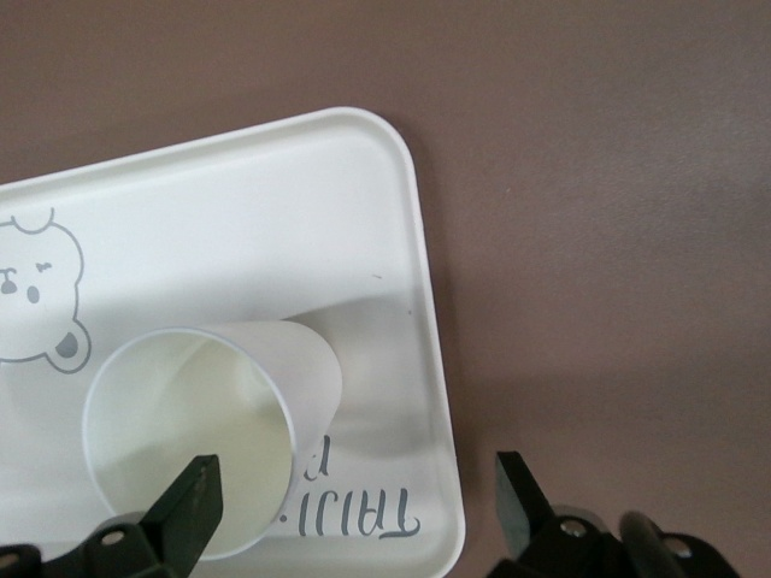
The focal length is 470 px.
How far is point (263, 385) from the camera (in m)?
0.233
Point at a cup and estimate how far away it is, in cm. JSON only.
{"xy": [242, 391], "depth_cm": 22.9}
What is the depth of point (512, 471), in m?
0.132
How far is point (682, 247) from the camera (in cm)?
19.2
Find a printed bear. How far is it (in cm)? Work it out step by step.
Pixel: (41, 259)
Opposite edges: (45, 224), (45, 358)
Apparent size = 358 − 224 = 134 px
True size ≈ 7.4 cm
Distance = focal length × true size / apparent size = 470 × 7.4 / 134 = 26.0 cm
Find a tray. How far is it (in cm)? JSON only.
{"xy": [284, 219], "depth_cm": 22.3}
